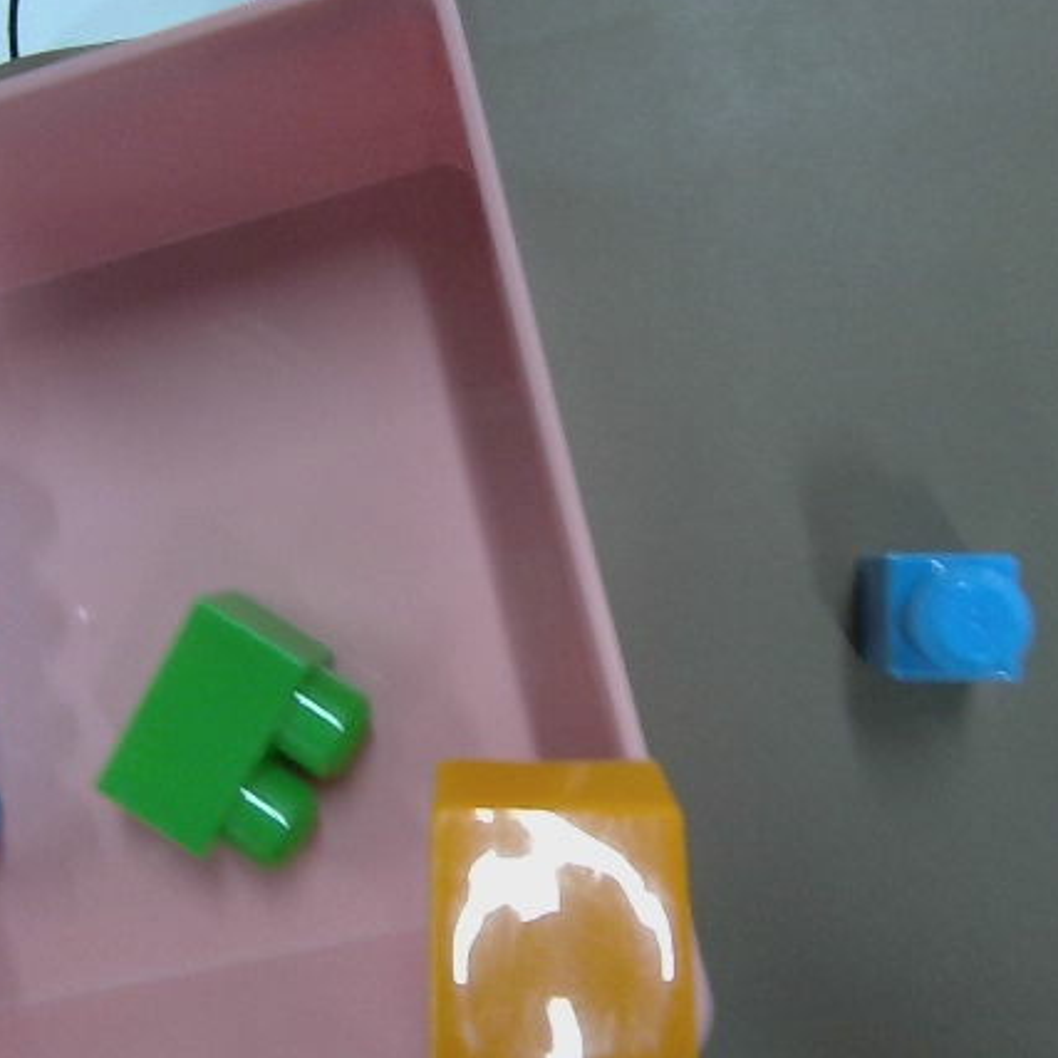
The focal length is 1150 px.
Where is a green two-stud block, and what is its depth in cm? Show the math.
Location: (244, 712)
Edge pixels: (153, 687), (301, 772)
Span in the image = √((301 − 153)² + (772 − 687)²) = 171 px
Actual span ≈ 5.2 cm
Distance from the camera = focal length × actual span / span in the image = 1150 × 5.2 / 171 = 35.0 cm
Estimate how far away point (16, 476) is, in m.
0.37
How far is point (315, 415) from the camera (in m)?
0.35
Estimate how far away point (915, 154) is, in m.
0.33
